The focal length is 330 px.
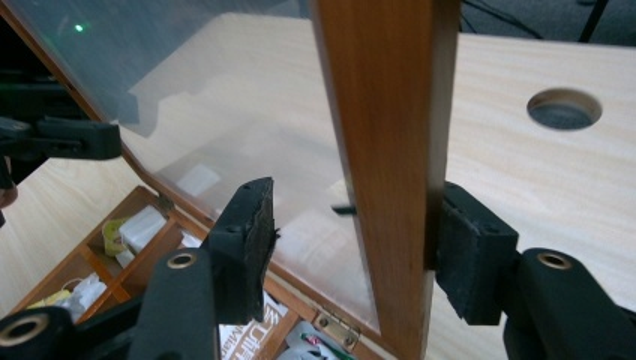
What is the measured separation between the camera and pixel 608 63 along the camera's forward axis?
0.28m

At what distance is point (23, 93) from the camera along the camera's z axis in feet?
0.72

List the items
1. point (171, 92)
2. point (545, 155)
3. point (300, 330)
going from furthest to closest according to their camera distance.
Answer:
point (545, 155) > point (300, 330) > point (171, 92)

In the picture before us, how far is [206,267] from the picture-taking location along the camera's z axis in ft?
0.21

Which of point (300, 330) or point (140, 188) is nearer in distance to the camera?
point (300, 330)

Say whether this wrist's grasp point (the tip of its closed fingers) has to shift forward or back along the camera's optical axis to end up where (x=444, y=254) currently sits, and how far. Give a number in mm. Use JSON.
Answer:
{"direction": "back", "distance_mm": 29}

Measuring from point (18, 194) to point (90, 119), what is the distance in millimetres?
306

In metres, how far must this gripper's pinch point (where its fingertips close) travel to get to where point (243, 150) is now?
0.04

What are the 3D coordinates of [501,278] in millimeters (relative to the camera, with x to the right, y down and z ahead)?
(40, 21, 70)

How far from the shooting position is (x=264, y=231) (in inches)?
3.34

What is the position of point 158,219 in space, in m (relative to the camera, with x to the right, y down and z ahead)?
(-0.130, 0.033, 0.264)

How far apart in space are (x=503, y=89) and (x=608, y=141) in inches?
3.57

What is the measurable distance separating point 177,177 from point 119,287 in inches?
3.44

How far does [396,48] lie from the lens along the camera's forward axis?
1.92 inches

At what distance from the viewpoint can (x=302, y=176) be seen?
3.62 inches

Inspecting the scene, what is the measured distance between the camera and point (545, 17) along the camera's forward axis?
1249mm

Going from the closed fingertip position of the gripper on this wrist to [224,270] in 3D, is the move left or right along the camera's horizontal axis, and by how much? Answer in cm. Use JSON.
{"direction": "left", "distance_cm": 2.9}

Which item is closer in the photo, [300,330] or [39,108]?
[300,330]

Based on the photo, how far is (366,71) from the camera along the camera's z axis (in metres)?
0.05

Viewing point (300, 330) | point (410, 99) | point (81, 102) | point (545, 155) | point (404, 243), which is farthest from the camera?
point (545, 155)

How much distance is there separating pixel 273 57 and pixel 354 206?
0.131 feet

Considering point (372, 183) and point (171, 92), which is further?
point (171, 92)

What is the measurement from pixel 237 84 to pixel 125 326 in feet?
0.20

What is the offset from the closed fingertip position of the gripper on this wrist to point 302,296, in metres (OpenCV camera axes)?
(-0.017, 0.059, 0.071)

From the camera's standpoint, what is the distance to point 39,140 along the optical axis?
0.19m

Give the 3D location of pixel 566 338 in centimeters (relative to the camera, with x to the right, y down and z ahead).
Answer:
(3.7, 2.4, 4.8)

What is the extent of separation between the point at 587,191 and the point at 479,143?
0.08 metres
